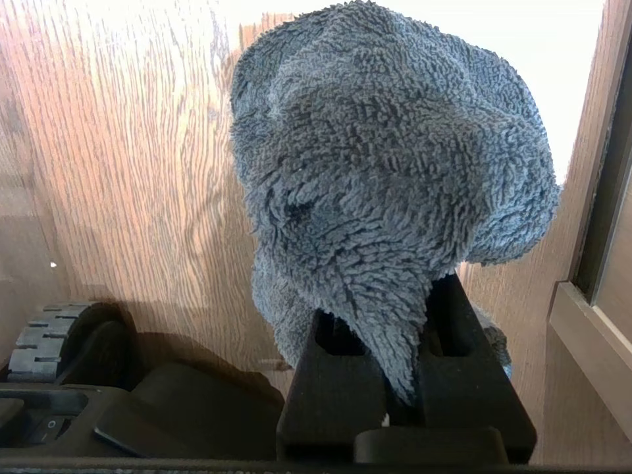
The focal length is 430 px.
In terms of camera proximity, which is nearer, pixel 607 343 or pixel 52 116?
pixel 607 343

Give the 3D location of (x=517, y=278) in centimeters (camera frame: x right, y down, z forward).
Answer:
(24.6, 5.0, 50.2)

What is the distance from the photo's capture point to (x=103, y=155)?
47.1 cm

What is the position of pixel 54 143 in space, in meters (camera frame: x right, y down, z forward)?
(-0.282, -0.100, 0.469)

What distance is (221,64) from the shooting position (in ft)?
1.389

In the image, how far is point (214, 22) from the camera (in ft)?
1.341

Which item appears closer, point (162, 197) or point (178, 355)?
point (162, 197)

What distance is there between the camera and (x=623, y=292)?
1.251 ft

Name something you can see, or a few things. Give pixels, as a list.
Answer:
- dark grey fleecy cloth (380, 171)

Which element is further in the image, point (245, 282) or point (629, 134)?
point (245, 282)

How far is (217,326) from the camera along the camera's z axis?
1.812ft

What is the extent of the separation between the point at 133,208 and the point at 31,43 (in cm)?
18.5

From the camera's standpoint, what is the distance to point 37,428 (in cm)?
36.0

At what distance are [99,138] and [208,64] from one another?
146 millimetres

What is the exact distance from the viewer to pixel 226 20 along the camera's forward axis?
40.7 centimetres

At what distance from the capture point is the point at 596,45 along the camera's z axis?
393mm

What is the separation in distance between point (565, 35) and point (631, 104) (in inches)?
3.58

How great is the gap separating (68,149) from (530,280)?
551mm
